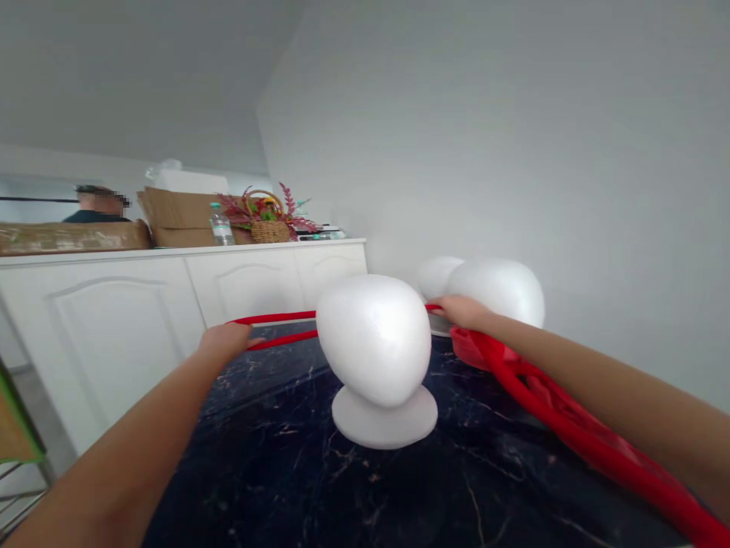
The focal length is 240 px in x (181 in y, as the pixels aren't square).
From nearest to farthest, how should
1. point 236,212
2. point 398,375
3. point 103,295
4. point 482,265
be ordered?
point 398,375
point 482,265
point 103,295
point 236,212

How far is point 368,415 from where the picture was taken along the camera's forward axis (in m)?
0.33

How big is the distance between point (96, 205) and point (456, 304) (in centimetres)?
230.9

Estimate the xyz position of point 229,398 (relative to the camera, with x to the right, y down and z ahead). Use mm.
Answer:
(-268, 323, 448)

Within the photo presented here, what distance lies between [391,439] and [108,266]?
0.93 metres

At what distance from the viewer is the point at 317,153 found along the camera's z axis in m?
1.42

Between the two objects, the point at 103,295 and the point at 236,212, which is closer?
the point at 103,295

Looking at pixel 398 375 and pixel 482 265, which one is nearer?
pixel 398 375

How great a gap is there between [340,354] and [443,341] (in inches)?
18.32

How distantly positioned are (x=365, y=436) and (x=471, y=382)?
239 mm

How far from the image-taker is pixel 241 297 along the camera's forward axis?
907 millimetres

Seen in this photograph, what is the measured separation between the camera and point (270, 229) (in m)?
0.95

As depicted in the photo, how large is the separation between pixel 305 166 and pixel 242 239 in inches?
33.79

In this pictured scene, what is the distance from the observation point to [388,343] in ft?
0.87

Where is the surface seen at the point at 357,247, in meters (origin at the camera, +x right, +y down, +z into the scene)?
(-0.040, -0.175, 1.233)

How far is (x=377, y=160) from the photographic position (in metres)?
1.17

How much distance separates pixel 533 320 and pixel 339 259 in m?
0.85

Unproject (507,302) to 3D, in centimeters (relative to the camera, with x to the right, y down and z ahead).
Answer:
(27.0, 7.2, 46.3)

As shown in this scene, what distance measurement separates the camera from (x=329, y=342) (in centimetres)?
30.0

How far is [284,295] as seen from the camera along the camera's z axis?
1005 mm

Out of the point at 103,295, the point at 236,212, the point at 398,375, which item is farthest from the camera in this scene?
the point at 236,212

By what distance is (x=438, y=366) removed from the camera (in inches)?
19.87
